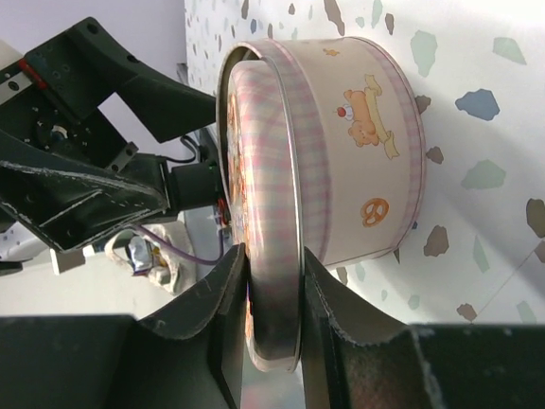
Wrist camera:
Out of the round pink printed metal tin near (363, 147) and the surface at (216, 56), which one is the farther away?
the surface at (216, 56)

